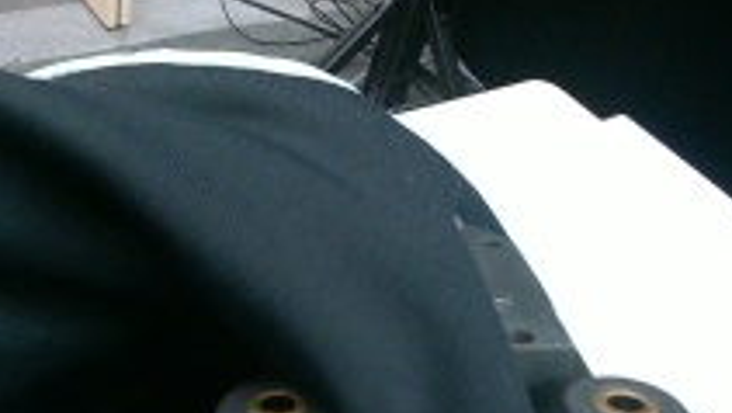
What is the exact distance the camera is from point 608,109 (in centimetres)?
143.6

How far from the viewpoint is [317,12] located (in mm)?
2083

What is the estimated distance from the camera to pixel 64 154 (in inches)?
3.10

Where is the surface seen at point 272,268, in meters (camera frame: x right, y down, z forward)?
(-0.009, 0.006, 0.075)

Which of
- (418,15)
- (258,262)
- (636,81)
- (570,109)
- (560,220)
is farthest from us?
(418,15)

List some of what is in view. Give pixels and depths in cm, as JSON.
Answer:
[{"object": "dark garment", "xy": [39, 303], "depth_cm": 8.0}]

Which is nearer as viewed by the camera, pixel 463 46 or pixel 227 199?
pixel 227 199

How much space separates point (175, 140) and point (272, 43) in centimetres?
192.3

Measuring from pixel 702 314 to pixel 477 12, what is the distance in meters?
1.151

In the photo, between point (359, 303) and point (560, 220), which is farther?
point (560, 220)

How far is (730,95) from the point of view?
1.250 metres

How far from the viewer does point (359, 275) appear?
3.09 inches

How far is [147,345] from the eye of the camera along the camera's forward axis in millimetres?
84

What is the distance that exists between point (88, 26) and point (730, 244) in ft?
5.337

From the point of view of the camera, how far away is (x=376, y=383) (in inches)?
2.80

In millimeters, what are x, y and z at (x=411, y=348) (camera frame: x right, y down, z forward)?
(4, 14, 75)

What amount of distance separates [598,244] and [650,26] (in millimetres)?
860

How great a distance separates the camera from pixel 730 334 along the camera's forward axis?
55.9cm
